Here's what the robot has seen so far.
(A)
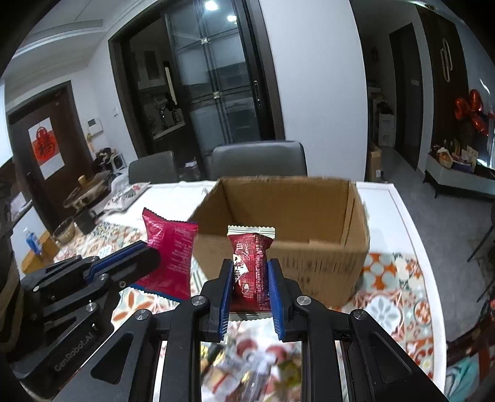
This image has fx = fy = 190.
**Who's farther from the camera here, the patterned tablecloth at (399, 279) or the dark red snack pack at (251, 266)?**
the patterned tablecloth

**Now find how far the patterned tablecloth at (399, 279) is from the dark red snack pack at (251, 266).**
12.8 inches

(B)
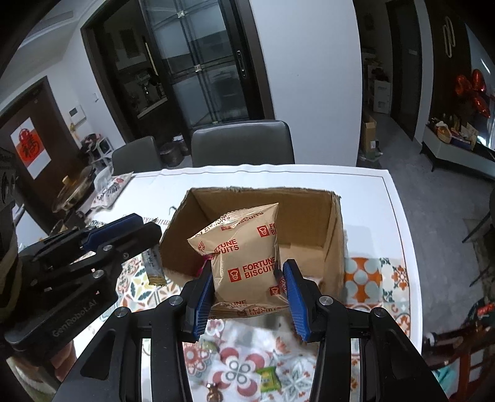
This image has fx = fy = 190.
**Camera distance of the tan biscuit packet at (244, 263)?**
4.2 inches

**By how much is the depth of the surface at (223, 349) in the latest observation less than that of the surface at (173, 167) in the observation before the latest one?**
24.4 inches

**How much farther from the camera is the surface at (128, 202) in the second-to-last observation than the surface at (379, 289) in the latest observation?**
16.7 inches

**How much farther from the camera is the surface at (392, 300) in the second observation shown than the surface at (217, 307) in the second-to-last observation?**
6.8 inches

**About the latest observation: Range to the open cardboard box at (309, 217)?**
11.2 inches

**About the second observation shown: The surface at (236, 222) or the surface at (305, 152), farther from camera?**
the surface at (305, 152)

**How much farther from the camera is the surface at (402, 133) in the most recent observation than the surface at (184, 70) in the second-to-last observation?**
25.4 inches

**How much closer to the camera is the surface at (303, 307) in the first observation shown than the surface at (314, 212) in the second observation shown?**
8.1 inches

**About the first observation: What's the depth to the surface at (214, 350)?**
8.9 inches

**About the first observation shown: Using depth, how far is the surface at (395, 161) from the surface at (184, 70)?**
113.1 inches

